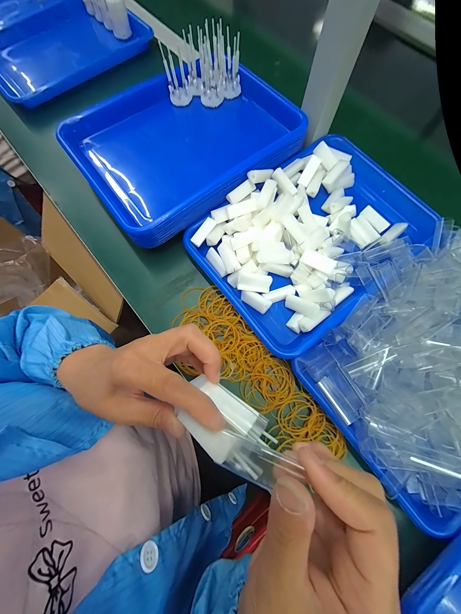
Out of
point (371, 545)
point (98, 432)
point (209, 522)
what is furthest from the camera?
point (209, 522)

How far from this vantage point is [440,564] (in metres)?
0.23

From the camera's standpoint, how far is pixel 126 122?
39.4cm

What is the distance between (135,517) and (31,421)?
13.4 cm

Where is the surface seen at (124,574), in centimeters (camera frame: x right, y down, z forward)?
(-8.5, 21.4, 18.2)

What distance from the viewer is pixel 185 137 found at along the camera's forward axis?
1.488 feet

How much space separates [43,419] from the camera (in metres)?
0.19

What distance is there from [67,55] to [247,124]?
513mm

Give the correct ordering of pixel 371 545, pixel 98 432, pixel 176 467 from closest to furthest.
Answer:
pixel 371 545, pixel 98 432, pixel 176 467

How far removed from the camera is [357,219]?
360 mm

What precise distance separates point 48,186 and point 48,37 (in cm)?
32.9

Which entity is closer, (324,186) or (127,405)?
(127,405)

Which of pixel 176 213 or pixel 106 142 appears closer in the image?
pixel 176 213

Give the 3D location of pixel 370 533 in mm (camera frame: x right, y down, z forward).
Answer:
(64, 104, 104)

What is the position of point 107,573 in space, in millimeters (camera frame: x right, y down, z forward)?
(-94, 203, 173)

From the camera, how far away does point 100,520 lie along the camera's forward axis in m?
0.20

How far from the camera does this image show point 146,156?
1.524 feet

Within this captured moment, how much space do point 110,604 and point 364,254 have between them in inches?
17.39

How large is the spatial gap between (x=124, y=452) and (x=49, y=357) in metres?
0.12

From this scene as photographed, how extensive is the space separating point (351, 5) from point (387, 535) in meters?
0.47

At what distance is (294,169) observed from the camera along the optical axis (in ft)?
1.20

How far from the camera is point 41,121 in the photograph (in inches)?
18.58
